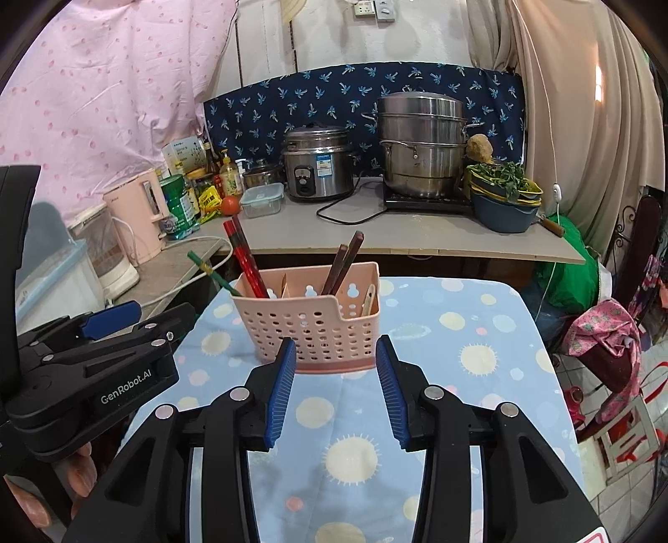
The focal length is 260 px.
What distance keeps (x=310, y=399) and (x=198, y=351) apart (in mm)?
239

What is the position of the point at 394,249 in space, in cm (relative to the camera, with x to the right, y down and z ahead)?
(13.6, -7.1, 58.6)

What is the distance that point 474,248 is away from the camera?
0.562m

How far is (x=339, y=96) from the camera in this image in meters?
0.855

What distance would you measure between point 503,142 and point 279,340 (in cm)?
105.4

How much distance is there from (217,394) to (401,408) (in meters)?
0.363

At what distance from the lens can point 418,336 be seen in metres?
0.401

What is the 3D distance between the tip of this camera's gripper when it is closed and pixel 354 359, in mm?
239

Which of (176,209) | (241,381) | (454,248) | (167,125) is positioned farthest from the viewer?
(167,125)

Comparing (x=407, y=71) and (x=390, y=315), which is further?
(x=407, y=71)

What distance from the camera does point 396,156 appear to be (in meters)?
0.674

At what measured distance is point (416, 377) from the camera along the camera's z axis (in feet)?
0.284

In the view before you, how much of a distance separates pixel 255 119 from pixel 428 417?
4.081ft

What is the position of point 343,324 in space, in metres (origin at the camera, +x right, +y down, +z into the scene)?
(0.009, 0.053, 0.311)

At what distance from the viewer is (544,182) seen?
734 millimetres

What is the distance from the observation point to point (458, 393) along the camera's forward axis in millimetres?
305

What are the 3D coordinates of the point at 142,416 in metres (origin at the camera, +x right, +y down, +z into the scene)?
(-0.315, 0.221, 0.289)

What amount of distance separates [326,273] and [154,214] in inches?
23.81

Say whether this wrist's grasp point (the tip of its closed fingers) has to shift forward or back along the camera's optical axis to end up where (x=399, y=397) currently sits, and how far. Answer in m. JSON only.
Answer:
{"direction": "back", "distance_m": 0.051}

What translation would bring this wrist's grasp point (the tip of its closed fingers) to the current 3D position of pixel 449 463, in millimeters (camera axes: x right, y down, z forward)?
(27, 9, -82)

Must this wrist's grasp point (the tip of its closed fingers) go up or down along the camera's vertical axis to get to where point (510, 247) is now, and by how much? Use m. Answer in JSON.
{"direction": "up", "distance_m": 0.121}

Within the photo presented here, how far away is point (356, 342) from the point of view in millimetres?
335

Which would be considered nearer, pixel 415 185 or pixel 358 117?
pixel 415 185

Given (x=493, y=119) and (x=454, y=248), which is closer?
(x=454, y=248)

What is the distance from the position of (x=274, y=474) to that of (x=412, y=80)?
121.0cm

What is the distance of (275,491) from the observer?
223 millimetres

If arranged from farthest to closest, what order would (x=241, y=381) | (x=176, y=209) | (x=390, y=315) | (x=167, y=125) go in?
(x=167, y=125) → (x=176, y=209) → (x=390, y=315) → (x=241, y=381)
